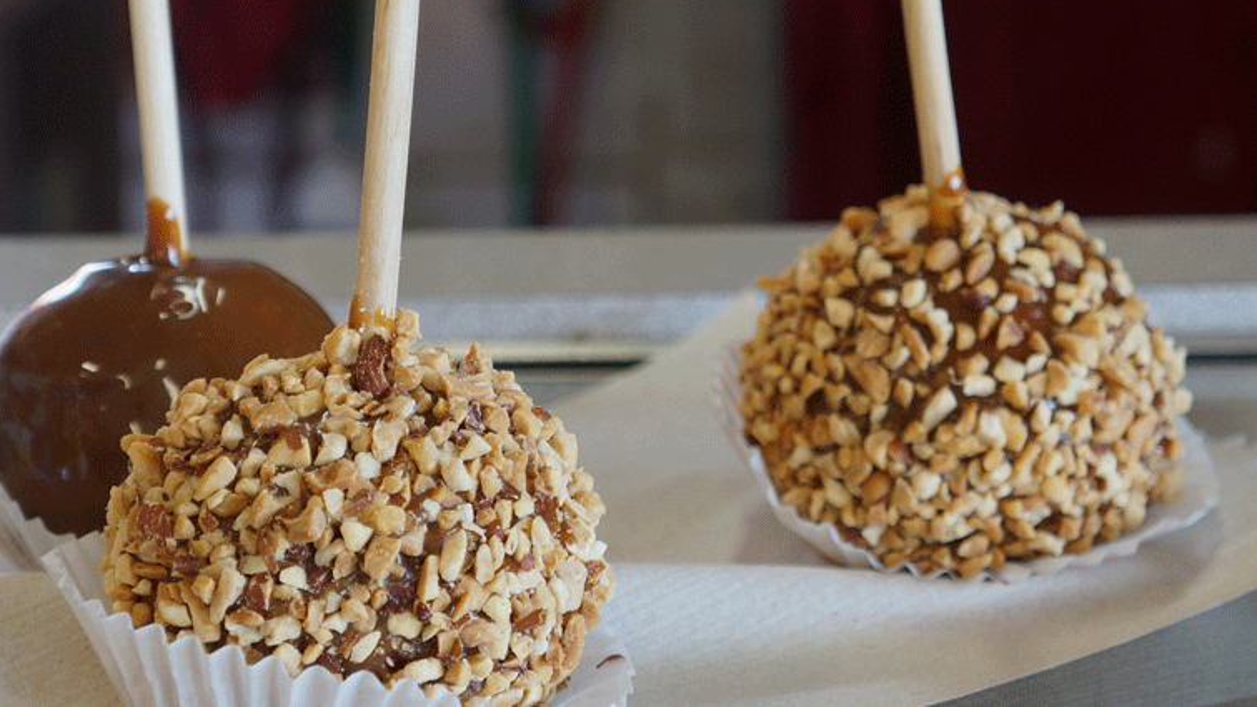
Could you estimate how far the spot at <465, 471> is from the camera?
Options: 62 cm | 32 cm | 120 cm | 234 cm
32 cm
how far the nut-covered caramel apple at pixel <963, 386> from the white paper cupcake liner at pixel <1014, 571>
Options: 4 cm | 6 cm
4 cm
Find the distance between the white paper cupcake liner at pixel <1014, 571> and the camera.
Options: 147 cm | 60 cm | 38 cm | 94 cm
38 cm
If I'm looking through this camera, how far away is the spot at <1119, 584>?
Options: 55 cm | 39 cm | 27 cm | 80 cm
39 cm
